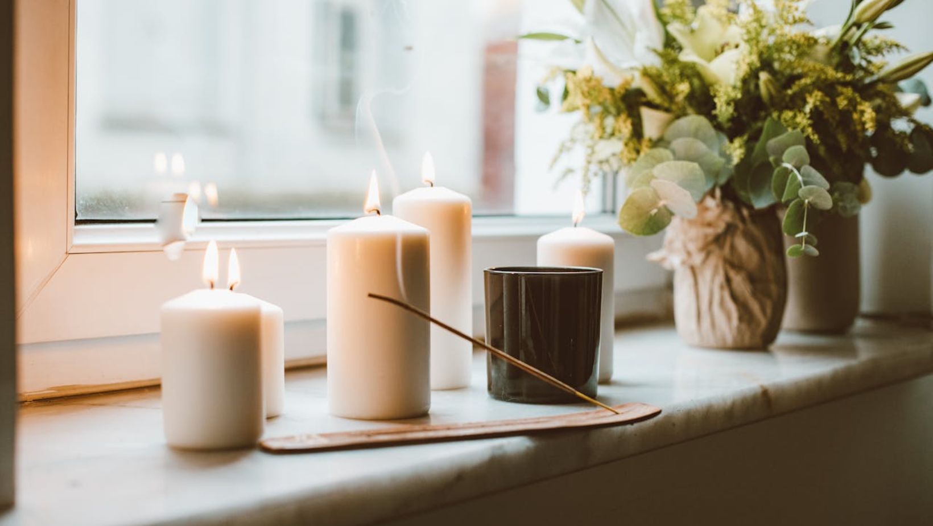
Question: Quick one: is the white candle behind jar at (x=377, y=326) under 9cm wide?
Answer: Yep

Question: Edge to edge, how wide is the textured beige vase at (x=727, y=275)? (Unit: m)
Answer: The textured beige vase at (x=727, y=275) is approximately 0.095m in width.

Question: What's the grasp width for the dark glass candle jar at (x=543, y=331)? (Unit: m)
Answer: The physical width of the dark glass candle jar at (x=543, y=331) comes out to 0.074m.

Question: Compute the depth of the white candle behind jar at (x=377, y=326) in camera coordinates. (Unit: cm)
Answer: In this image, the depth of the white candle behind jar at (x=377, y=326) is roughly 83.1cm.

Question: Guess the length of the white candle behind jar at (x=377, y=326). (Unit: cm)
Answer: At its longest, the white candle behind jar at (x=377, y=326) measures roughly 15.3cm.

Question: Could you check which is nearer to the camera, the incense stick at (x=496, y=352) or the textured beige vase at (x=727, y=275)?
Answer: Between the incense stick at (x=496, y=352) and the textured beige vase at (x=727, y=275), the one that comes first in depth is the incense stick.

